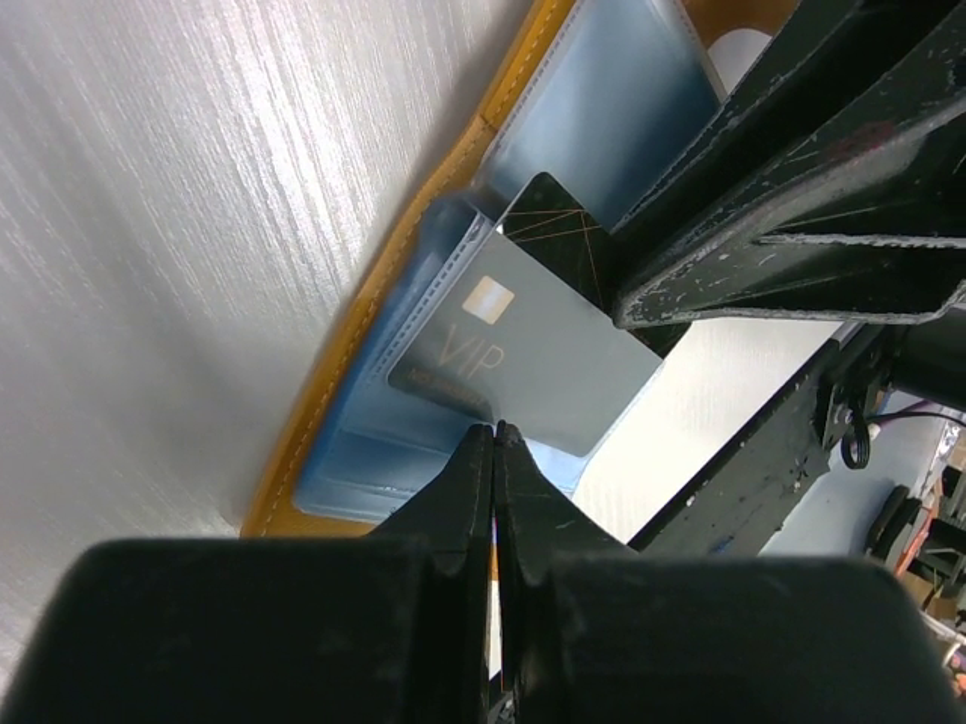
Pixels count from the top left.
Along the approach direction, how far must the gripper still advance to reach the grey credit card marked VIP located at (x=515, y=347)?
About 1.1 cm along the axis.
